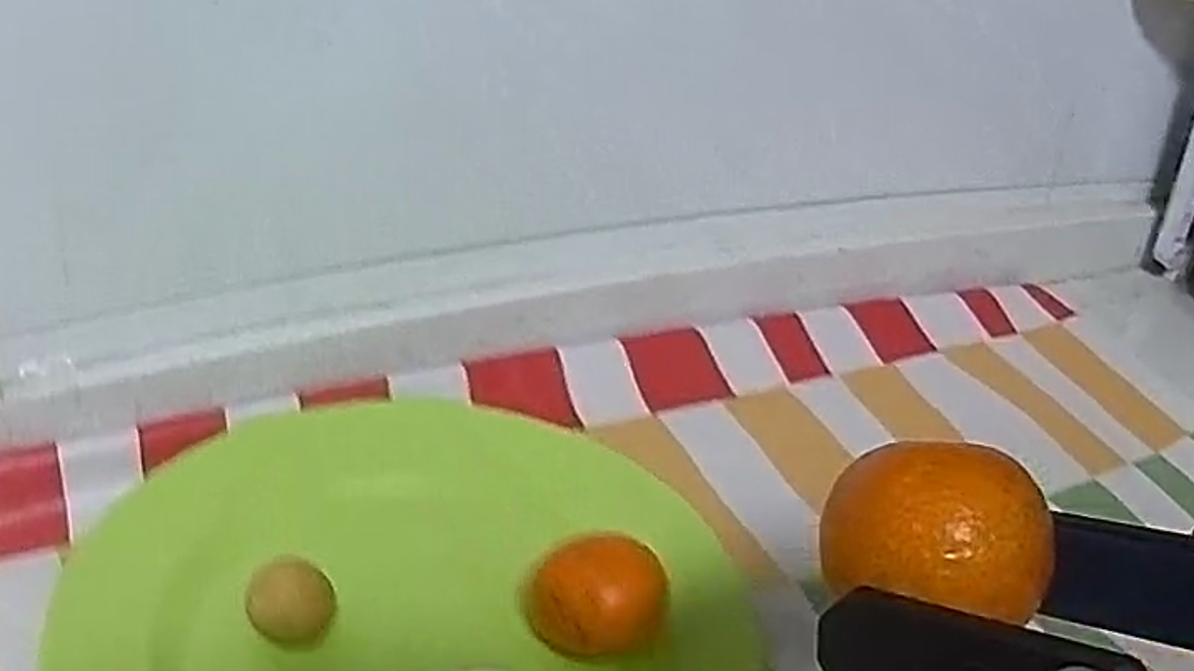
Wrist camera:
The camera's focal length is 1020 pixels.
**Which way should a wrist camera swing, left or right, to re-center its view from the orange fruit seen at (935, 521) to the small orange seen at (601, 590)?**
left

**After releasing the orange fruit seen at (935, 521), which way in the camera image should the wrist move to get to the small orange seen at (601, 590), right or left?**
left

